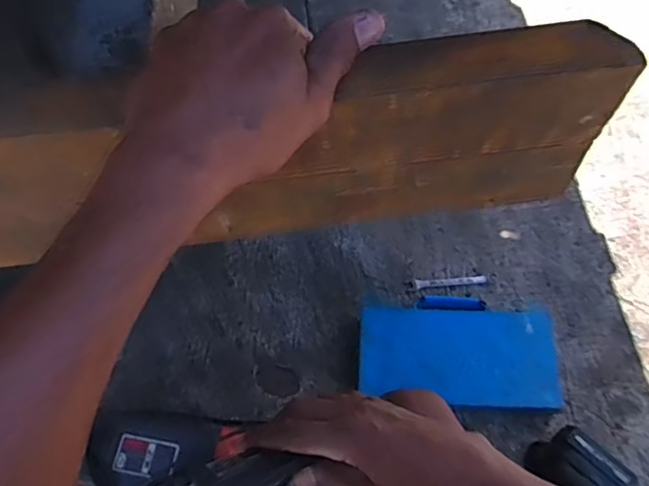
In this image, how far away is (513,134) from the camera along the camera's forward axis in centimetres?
37.0

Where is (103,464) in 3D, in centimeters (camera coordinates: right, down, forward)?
(-28.2, 28.3, 75.7)

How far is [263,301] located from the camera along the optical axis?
40.62 inches

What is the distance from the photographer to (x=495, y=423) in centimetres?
89.9

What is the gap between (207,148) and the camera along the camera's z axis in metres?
0.274

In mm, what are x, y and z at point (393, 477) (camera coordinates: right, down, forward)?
(50, 170, 428)

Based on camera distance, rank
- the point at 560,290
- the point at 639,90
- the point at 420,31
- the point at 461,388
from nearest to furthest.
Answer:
the point at 461,388
the point at 560,290
the point at 639,90
the point at 420,31

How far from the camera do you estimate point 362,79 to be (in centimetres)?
32.2

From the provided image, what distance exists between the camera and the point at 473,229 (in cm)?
106.6

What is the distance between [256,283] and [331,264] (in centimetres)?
13.8

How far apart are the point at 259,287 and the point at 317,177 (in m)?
0.670

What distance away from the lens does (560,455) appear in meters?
0.805

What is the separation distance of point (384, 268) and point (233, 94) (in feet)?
2.549

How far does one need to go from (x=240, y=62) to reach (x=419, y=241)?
81.0 cm

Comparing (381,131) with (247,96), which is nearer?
(247,96)

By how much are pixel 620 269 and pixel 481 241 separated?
0.778 ft

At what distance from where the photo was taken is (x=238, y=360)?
0.984 metres

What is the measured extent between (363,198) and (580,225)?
77.2cm

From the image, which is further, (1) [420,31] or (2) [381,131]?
(1) [420,31]

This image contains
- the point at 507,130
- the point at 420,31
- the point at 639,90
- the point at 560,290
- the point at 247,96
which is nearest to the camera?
the point at 247,96

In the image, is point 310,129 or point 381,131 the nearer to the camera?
point 310,129

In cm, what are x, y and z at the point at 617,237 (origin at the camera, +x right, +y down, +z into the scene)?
(51.6, -1.0, 103.4)

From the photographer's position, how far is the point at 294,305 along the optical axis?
3.352 feet
